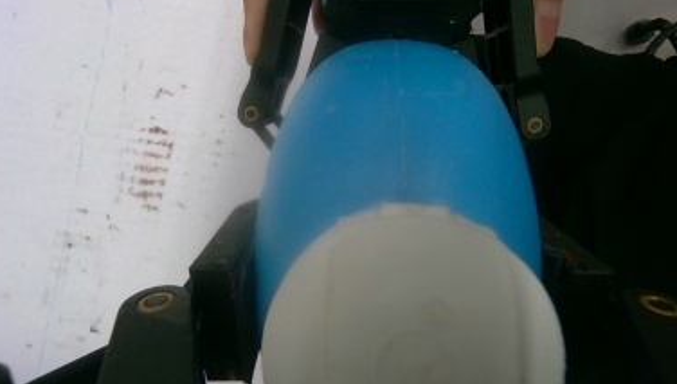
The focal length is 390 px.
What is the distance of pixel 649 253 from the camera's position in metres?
0.314

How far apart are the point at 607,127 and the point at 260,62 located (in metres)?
0.384

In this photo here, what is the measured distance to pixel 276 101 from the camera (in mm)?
140

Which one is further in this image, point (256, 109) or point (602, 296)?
point (256, 109)

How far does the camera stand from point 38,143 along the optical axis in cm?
33.9

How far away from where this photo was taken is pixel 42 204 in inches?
13.32

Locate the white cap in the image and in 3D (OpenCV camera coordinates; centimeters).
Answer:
[411,316], at (0.9, 1.6, 5.0)

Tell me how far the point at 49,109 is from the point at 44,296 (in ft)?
0.533

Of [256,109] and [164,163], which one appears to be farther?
[164,163]

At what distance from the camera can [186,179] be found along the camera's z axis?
337 millimetres

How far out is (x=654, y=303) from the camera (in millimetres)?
65

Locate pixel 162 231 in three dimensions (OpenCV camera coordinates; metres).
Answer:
(-0.151, 0.034, 0.337)

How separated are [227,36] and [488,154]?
0.325 m

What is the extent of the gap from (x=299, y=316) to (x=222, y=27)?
34.0 centimetres

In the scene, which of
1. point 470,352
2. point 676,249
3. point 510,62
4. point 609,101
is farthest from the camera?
point 609,101

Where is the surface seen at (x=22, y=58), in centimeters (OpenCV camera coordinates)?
(-27.3, -11.5, 34.1)

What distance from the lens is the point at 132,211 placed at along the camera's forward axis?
0.337 m

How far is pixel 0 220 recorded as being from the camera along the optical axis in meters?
0.339
